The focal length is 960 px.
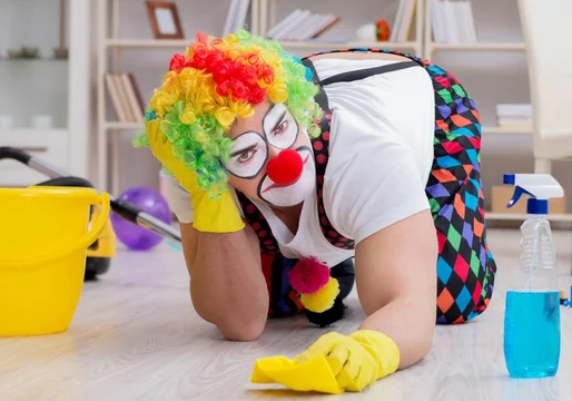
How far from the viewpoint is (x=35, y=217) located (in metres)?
1.57

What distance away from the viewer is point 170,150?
1.41m

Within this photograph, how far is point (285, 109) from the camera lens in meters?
1.37

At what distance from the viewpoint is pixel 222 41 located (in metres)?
1.38

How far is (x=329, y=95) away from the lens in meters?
1.58

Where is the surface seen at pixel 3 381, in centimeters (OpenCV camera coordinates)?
(-37, 24, 127)

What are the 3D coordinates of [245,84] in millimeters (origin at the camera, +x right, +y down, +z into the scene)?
(-57, -162, 1330)

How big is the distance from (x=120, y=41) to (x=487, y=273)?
125 inches

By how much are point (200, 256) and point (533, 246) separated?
0.55 meters

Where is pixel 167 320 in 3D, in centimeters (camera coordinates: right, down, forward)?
(-23, 23, 185)

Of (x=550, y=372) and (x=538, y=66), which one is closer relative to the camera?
(x=550, y=372)

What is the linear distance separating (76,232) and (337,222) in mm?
463

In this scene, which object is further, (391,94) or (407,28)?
(407,28)

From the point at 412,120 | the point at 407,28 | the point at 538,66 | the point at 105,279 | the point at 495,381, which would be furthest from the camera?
the point at 407,28

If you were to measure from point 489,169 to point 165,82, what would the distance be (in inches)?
145

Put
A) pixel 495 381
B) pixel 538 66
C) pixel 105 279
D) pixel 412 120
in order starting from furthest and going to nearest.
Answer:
pixel 538 66
pixel 105 279
pixel 412 120
pixel 495 381

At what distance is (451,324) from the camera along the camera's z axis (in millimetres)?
1811

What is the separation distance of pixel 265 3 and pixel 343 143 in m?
3.30

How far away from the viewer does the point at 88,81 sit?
4.71 m

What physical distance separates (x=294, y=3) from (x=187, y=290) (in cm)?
292

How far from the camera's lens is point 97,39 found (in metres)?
4.91

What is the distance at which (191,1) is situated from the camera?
198 inches

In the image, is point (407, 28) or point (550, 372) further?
point (407, 28)
